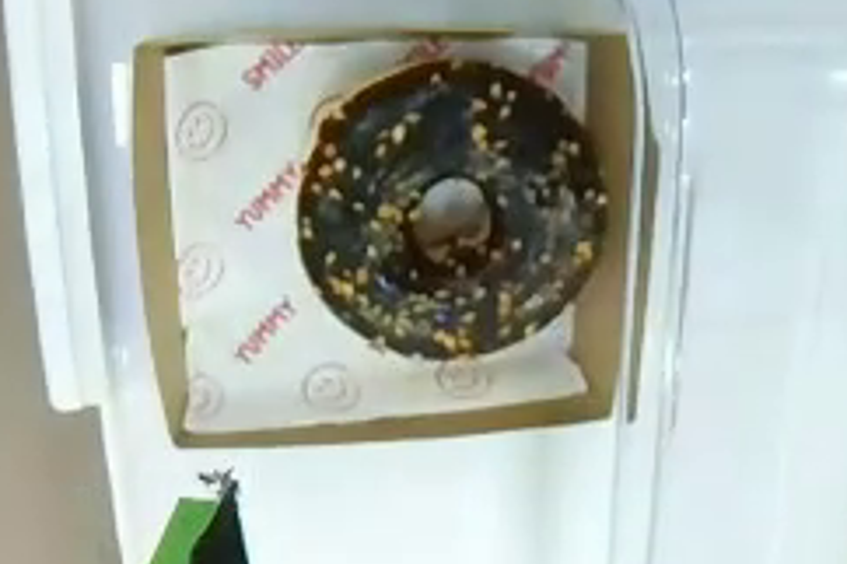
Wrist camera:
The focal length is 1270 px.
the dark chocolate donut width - 0.09 m.
